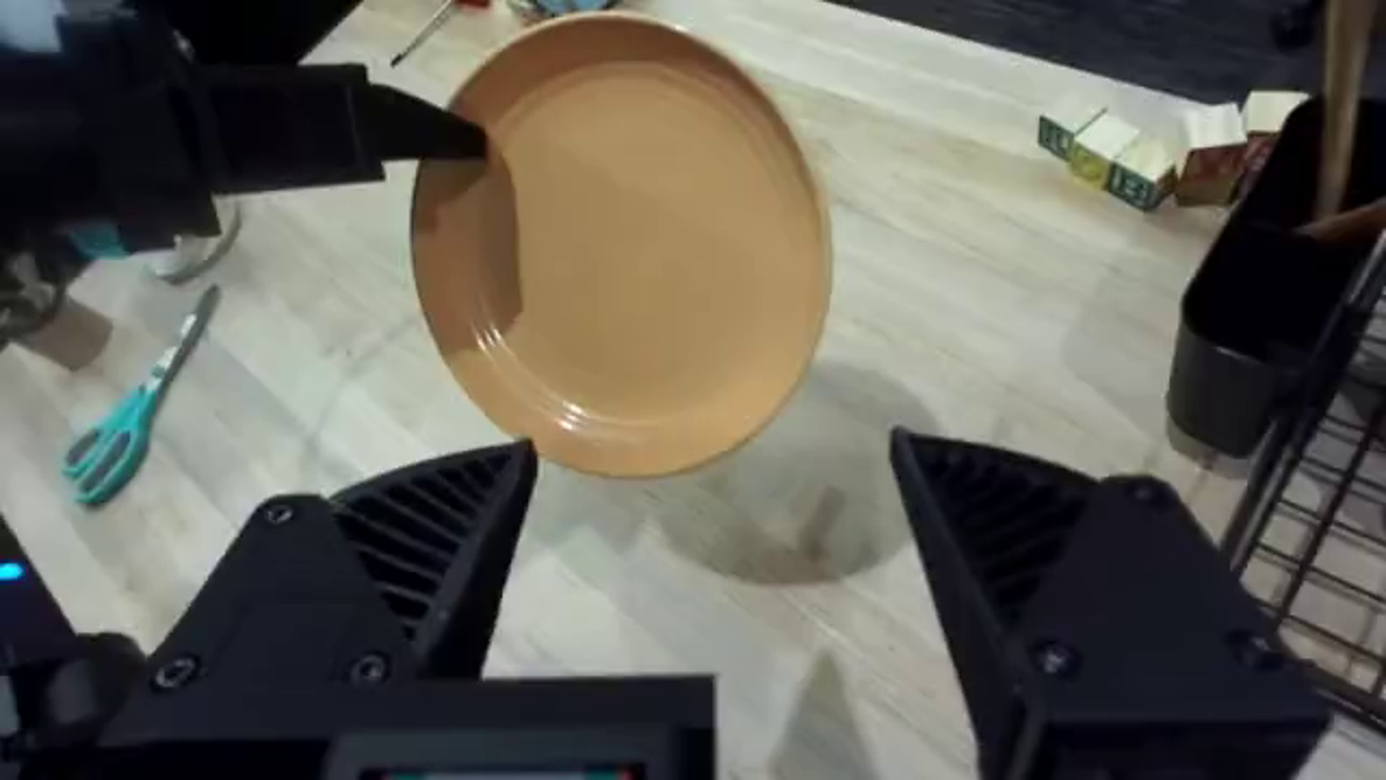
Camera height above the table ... 18 inches.
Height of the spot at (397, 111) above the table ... 12 inches.
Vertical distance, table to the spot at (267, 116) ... 13 inches.
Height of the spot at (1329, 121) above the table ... 5 inches.
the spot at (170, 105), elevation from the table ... 14 inches.
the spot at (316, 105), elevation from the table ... 13 inches.
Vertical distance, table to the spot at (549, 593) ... 0 inches.
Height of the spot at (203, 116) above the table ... 13 inches.
